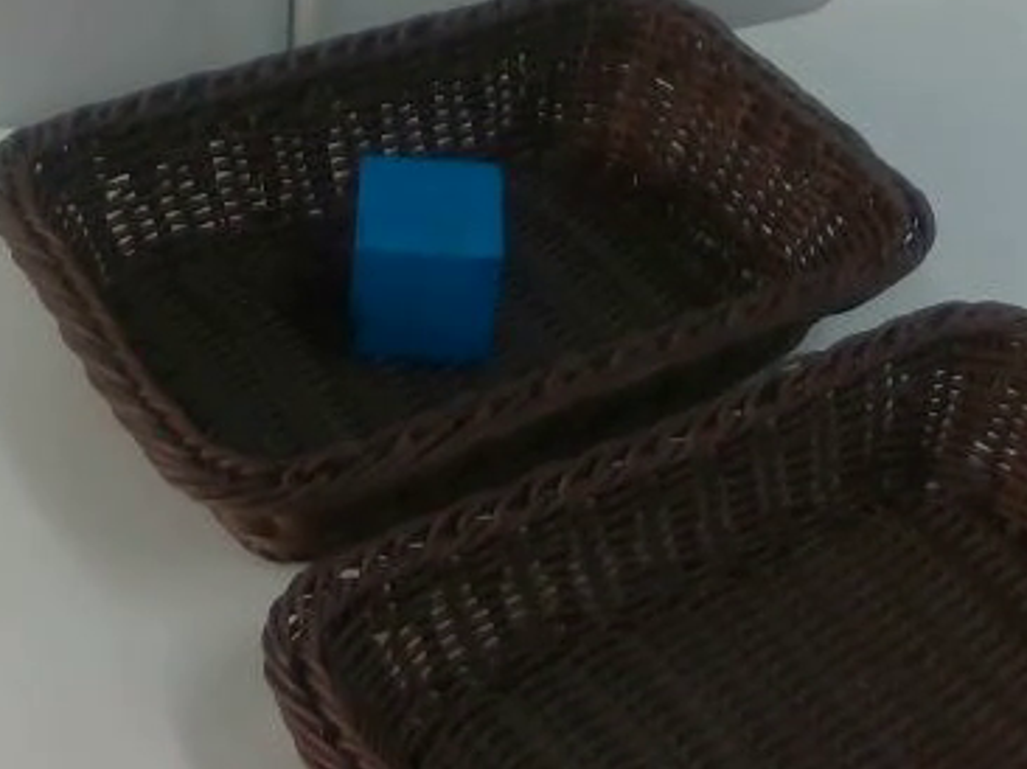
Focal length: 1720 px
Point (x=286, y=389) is 2 cm above the table.
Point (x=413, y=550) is 6 cm above the table.
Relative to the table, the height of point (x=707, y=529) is 3 cm.
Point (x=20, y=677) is 0 cm above the table.
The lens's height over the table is 43 cm.
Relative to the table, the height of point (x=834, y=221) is 5 cm.
